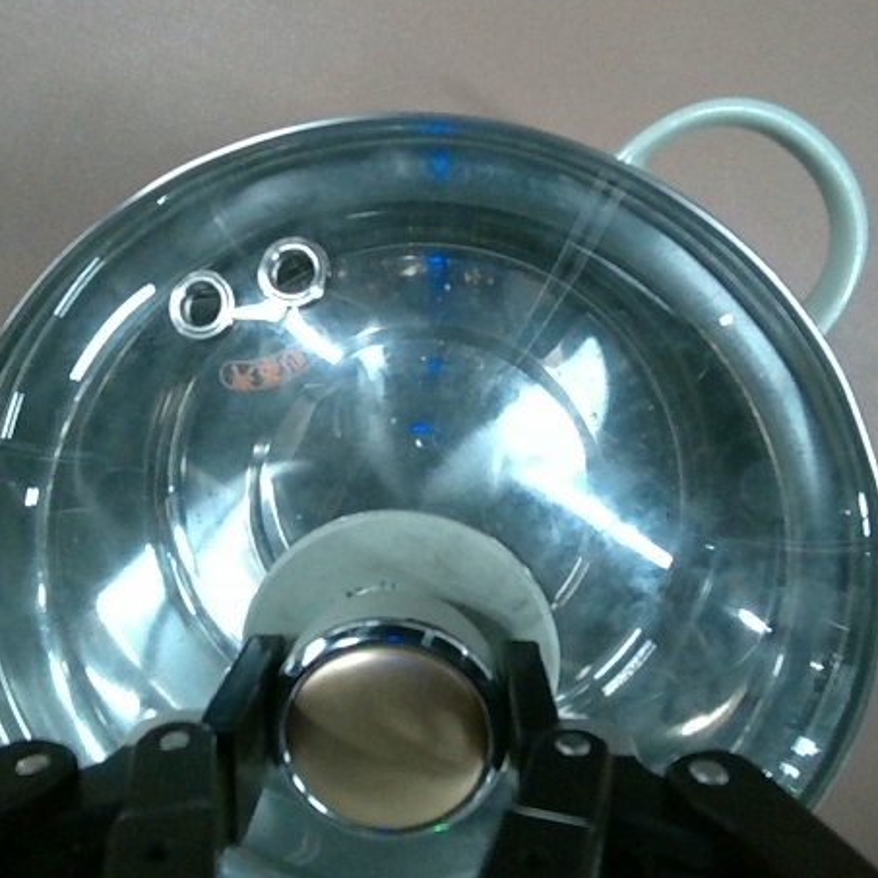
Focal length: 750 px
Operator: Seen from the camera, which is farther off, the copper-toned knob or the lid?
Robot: The lid
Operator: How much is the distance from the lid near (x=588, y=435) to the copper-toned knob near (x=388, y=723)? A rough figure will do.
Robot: ~4 inches
